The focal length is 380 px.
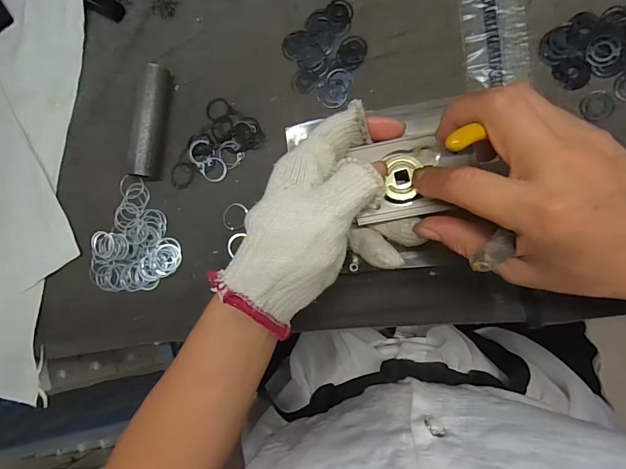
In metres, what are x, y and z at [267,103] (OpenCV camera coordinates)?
(-0.039, -0.111, 0.317)

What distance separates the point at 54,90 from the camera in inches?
13.29

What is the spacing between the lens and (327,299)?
0.990 feet

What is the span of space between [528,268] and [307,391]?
253 millimetres

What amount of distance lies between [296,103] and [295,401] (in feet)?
0.933

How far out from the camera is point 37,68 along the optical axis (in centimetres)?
34.0

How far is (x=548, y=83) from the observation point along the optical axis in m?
0.294

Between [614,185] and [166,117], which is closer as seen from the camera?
[614,185]

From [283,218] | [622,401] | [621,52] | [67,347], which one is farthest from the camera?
[622,401]

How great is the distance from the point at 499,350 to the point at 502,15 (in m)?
0.285

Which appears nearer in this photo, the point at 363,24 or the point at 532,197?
the point at 532,197

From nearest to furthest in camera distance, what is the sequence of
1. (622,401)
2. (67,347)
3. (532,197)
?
(532,197) < (67,347) < (622,401)

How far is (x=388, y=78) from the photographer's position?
1.018ft

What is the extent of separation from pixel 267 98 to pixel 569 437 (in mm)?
301

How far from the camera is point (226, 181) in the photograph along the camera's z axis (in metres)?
0.323

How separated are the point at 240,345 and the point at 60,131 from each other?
10.49 inches

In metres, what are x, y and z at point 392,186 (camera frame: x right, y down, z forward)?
(0.050, -0.030, 0.240)

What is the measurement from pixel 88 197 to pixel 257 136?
0.541ft

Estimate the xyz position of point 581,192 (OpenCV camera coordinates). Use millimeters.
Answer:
(116, -18, 169)

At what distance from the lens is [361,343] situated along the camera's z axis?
37.6cm

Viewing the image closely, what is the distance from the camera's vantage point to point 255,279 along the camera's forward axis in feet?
0.687

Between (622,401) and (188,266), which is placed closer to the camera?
(188,266)

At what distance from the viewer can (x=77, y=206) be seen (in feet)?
1.092
